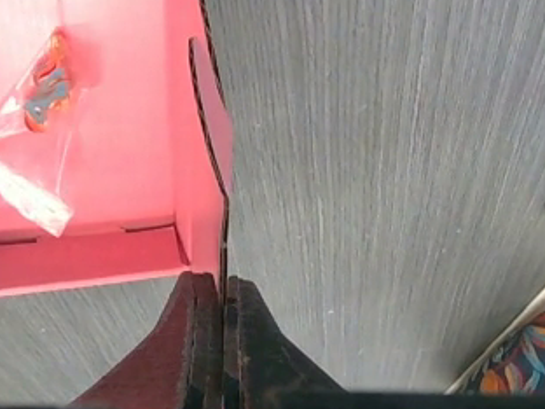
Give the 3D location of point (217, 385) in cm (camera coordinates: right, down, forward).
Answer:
(-0.7, 2.3, 8.8)

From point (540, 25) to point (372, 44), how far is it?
85mm

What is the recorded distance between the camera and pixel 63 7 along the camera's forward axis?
20.8cm

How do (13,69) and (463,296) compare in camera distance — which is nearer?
(13,69)

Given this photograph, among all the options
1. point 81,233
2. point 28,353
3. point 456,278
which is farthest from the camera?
point 456,278

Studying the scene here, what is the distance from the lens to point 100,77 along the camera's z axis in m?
0.227

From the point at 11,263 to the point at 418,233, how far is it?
0.884 feet

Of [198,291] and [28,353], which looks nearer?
[198,291]

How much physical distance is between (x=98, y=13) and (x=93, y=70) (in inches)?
0.82

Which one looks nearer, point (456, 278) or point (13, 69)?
point (13, 69)

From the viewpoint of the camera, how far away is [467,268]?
50.5 cm

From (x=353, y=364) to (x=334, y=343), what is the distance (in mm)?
61

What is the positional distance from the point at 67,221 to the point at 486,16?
7.90 inches

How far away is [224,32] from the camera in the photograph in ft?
0.885

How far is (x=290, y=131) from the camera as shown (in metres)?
0.328

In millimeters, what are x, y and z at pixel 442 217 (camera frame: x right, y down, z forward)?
(106, 8, 437)

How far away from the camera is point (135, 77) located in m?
0.231

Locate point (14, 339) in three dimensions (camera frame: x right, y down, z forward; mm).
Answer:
(-154, 81, 399)

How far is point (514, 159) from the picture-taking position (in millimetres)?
409

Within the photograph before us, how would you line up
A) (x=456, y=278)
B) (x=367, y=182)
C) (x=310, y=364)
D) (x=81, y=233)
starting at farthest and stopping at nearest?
(x=456, y=278)
(x=367, y=182)
(x=81, y=233)
(x=310, y=364)

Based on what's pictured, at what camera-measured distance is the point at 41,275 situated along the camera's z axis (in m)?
0.253

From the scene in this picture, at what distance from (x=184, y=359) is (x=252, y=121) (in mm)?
227

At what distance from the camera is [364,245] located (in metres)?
0.435
